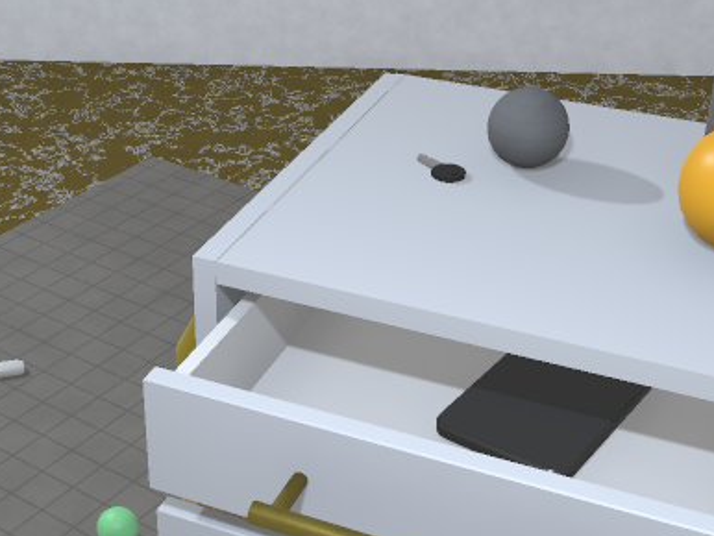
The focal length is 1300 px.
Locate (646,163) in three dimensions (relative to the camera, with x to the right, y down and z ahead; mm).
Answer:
(171, -62, 787)

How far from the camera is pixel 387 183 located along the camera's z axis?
0.754 metres

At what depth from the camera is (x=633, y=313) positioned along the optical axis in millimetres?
638

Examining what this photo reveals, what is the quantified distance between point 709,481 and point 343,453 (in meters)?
0.197

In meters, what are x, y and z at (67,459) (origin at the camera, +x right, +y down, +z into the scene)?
(-0.270, 0.179, 1.201)

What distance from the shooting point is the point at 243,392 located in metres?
0.596

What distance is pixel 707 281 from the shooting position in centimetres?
66.6

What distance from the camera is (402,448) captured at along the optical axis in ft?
1.853

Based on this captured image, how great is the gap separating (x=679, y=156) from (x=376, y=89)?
0.669 ft

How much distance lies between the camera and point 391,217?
718mm

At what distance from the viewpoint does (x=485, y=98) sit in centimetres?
86.8

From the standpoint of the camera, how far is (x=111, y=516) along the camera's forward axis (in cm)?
108.3

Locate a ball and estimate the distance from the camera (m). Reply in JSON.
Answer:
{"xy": [117, 527], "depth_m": 1.078}
